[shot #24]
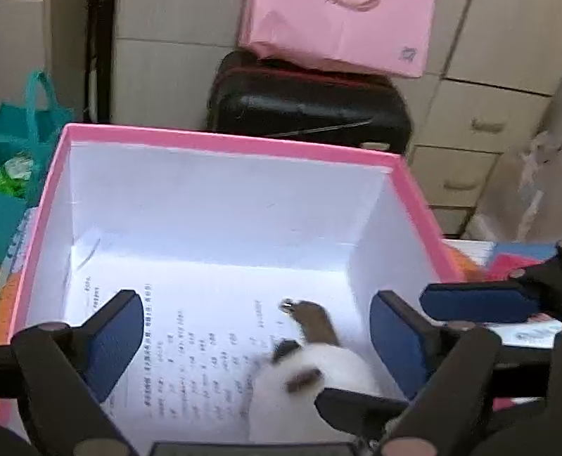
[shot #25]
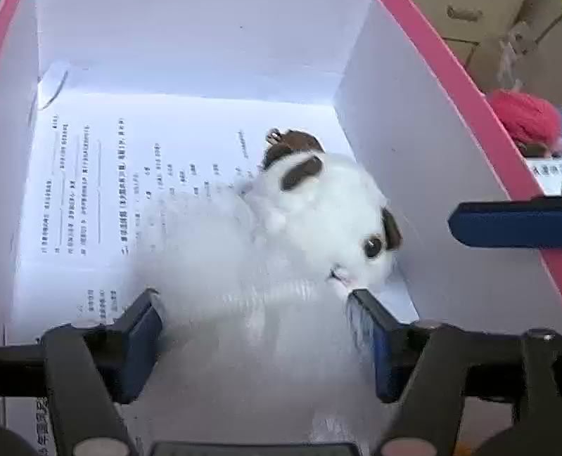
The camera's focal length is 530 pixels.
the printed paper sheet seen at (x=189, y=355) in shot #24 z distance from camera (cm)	31
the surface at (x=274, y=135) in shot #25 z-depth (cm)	32
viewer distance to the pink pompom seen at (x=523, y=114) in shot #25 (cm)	33
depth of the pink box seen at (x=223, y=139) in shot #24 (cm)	30
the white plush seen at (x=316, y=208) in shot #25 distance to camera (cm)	20
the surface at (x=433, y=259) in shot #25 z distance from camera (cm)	25
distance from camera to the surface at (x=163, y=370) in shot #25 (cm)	12
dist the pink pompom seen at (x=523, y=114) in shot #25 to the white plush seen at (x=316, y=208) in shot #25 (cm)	21
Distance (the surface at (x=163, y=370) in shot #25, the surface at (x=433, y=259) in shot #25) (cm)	17
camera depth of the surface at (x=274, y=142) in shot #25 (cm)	32
